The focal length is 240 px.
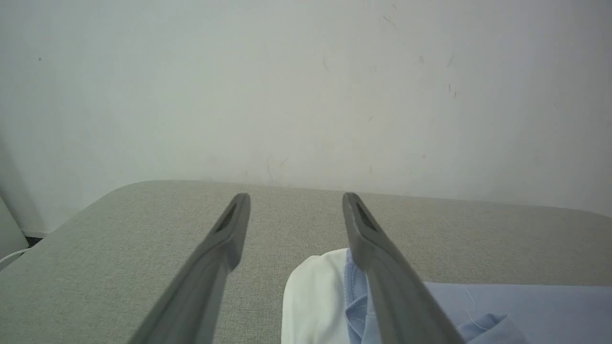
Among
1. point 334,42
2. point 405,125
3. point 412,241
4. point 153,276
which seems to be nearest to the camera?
point 153,276

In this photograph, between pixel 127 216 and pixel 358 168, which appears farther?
pixel 358 168

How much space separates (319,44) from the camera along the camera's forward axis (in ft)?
1.61

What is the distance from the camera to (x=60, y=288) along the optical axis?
0.23 m

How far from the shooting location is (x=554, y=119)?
54.7 cm

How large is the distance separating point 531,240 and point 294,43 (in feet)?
1.77

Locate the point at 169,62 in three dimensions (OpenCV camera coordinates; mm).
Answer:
(-299, -229, 514)

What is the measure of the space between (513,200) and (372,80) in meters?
0.55

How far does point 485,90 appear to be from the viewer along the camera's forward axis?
1.713ft

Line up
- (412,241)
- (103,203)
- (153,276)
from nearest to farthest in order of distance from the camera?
(153,276) < (412,241) < (103,203)

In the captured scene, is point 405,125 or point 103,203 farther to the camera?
point 405,125

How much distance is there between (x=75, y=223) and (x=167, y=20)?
41.5cm

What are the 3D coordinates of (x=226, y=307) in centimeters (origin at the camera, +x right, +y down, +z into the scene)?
(-7.4, 13.4, 22.2)

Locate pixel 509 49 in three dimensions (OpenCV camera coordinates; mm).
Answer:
(438, -250, 483)

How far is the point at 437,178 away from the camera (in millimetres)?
625

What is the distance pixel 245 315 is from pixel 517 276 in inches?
12.40

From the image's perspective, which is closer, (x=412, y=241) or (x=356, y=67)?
(x=412, y=241)

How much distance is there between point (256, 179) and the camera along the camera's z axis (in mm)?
640

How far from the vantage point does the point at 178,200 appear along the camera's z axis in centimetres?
40.2

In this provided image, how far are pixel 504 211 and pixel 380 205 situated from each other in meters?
0.23

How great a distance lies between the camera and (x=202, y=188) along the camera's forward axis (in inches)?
17.86

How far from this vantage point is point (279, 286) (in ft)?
0.80

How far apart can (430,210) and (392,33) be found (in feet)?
1.18
